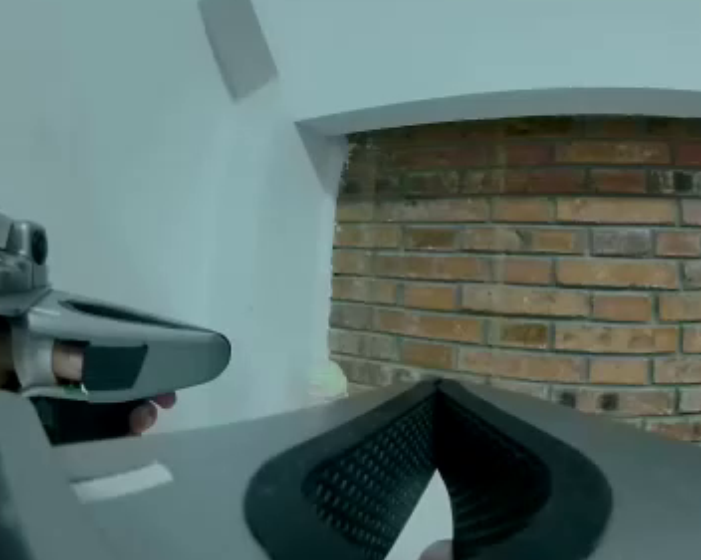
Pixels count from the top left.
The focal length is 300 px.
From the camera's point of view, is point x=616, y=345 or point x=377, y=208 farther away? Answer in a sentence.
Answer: I think point x=377, y=208.
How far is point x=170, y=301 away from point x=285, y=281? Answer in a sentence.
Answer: I get 23.6 cm.
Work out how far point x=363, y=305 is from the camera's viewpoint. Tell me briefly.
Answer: Somewhere near 66.3 cm.
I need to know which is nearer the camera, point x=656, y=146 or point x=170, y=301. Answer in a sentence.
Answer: That would be point x=656, y=146.
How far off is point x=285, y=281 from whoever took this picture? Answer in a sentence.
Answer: Its depth is about 62.3 cm.
